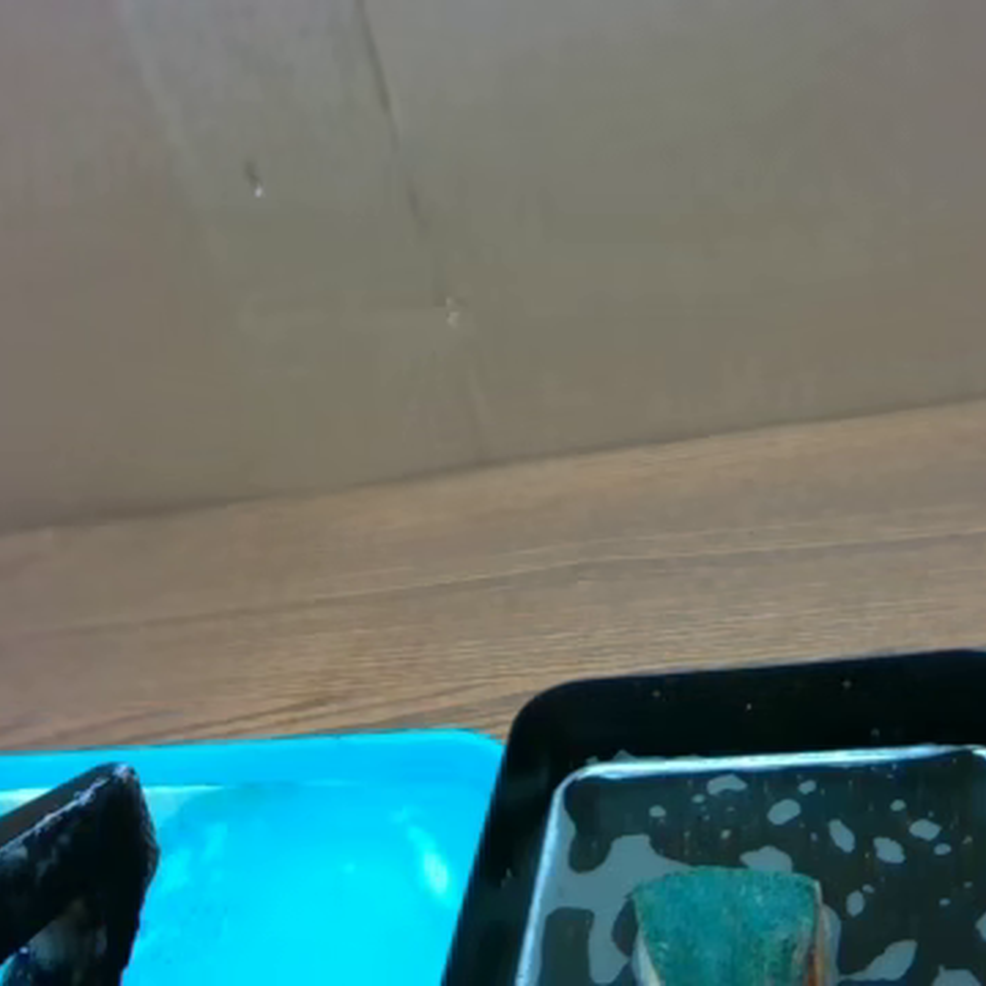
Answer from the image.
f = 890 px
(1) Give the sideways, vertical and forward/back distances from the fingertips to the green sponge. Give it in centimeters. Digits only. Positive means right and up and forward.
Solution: (4.4, -13.9, 9.9)
